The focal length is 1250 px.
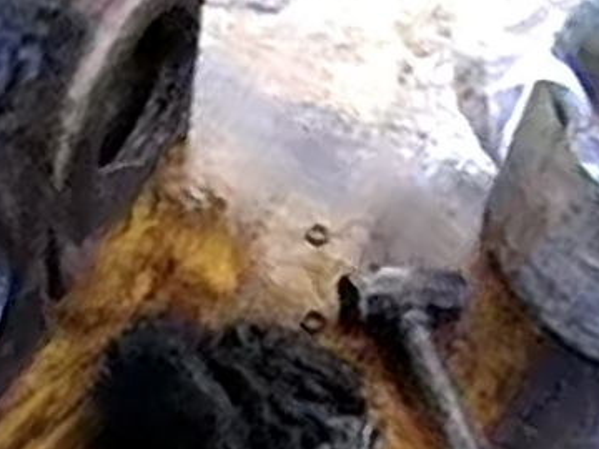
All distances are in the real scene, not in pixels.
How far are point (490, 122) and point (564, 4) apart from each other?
0.121m

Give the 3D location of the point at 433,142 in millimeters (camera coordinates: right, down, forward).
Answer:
(124, -76, 1170)

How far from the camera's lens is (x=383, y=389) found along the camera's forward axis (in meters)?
0.978

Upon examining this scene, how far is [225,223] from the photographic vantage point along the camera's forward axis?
1.085 metres

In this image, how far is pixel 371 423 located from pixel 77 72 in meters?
0.338

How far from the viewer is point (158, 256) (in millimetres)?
1050

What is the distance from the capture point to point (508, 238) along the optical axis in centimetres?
105.5

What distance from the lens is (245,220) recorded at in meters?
1.092

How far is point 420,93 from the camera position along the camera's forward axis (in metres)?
1.210

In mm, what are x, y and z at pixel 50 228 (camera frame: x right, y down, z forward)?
(-185, 3, 920)

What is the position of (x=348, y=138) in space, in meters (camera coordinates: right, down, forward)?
(0.045, -0.080, 1.172)

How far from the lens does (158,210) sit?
3.538 feet

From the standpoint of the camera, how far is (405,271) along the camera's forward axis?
101.4 centimetres

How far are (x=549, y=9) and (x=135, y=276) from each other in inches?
15.92

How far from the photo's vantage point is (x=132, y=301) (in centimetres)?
101.9
